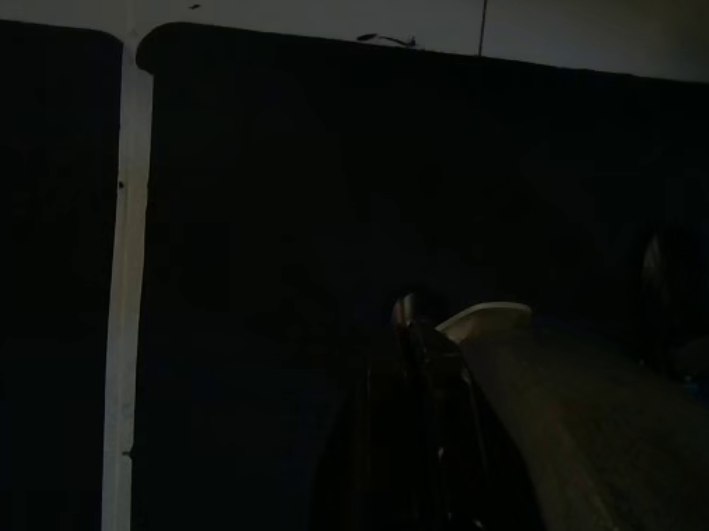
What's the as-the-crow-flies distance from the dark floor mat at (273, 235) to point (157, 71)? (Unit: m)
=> around 0.206 meters
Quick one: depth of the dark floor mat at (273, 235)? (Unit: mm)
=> around 609 millimeters
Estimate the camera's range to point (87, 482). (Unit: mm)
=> around 616 millimeters
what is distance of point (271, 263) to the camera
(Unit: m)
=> around 0.611 meters
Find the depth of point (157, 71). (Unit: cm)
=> around 59.5 centimeters
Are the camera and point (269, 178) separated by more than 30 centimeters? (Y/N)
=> Y
